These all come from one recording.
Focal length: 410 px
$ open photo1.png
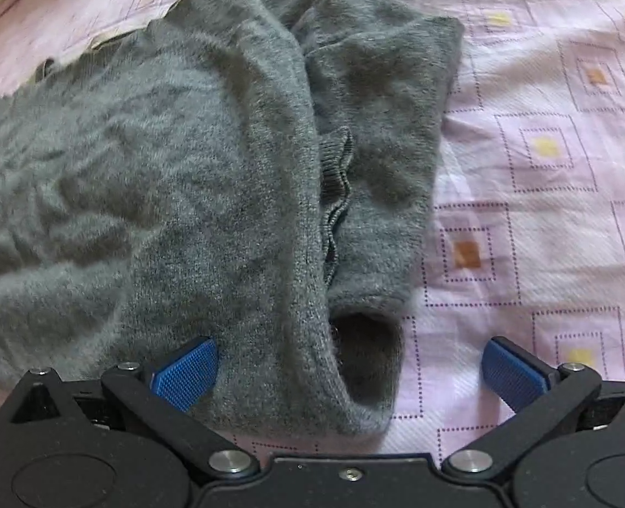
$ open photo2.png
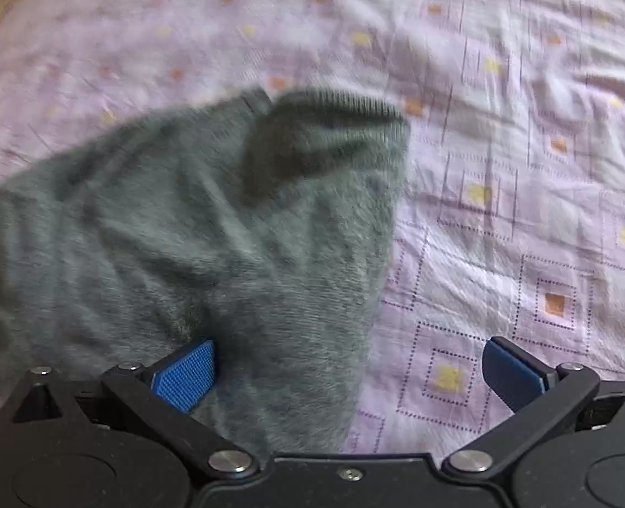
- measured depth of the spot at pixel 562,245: 17.9 centimetres
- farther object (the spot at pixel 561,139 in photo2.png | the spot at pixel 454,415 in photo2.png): The spot at pixel 561,139 in photo2.png
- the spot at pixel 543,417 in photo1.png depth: 6.4 centimetres
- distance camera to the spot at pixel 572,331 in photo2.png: 16.4 centimetres
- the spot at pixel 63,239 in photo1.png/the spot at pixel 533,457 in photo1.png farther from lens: The spot at pixel 63,239 in photo1.png
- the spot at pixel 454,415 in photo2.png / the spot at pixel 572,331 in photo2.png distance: 7.0 centimetres
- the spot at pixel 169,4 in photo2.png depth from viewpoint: 32.7 centimetres
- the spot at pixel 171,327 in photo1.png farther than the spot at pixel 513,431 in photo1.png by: 7.7 centimetres
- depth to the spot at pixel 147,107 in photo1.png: 19.2 centimetres
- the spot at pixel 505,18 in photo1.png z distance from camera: 17.4 centimetres
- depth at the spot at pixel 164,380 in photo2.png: 10.0 centimetres
